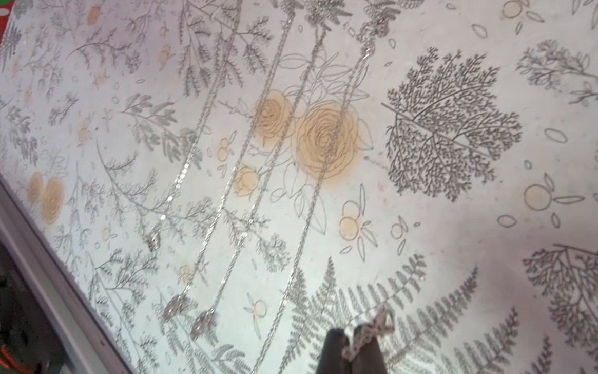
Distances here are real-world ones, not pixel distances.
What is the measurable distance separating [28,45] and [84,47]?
0.433ft

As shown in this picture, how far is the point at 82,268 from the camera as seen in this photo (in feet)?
1.02

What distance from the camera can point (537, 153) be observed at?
120mm

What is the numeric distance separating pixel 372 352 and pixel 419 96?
0.11m

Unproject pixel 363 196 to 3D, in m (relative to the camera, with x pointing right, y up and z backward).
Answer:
(0.032, -0.004, -0.164)

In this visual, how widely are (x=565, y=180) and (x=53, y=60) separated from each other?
1.490ft

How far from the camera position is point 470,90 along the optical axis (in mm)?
136

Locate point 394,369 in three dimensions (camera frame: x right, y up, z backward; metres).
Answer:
(0.042, -0.072, -0.151)

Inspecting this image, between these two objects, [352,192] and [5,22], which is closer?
[352,192]

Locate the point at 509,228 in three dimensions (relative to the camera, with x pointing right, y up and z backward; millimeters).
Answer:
(82, -15, -125)

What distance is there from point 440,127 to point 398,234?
0.158ft

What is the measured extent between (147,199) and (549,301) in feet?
0.81

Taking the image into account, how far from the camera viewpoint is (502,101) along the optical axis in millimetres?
128

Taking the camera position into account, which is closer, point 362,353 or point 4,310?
point 362,353

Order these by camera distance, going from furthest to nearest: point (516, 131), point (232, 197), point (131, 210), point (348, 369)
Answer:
point (131, 210)
point (232, 197)
point (516, 131)
point (348, 369)

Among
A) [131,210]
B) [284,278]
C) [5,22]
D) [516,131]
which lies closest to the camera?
[516,131]

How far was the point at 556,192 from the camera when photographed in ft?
0.38

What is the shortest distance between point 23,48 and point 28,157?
5.29 inches

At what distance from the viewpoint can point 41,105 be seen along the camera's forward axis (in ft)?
1.27

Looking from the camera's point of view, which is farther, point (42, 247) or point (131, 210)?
point (42, 247)

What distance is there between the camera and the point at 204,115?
237mm

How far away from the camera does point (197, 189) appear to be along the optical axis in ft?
0.77

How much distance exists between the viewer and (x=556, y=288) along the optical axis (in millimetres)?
116
